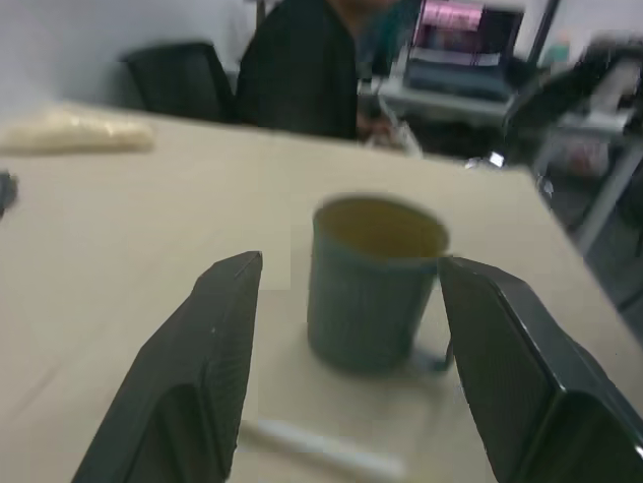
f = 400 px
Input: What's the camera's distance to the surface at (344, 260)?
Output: 22.3 centimetres
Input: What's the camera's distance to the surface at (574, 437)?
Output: 6.1 centimetres
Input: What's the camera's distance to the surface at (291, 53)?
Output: 86.5 centimetres
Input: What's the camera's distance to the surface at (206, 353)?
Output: 6.3 centimetres
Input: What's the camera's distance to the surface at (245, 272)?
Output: 8.5 centimetres
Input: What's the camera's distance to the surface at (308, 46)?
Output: 85.9 centimetres
